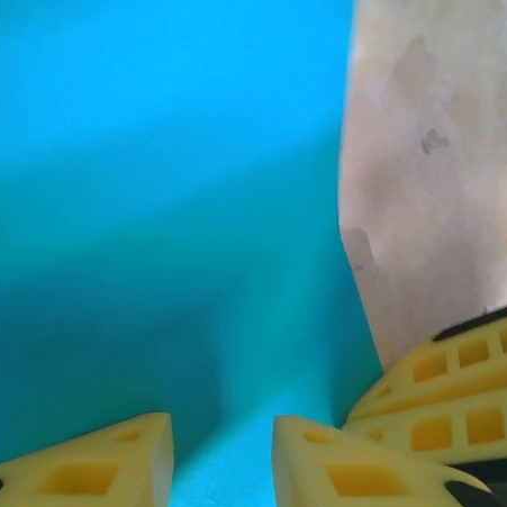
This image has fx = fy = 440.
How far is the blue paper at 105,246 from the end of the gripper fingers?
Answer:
Around 0.046 meters
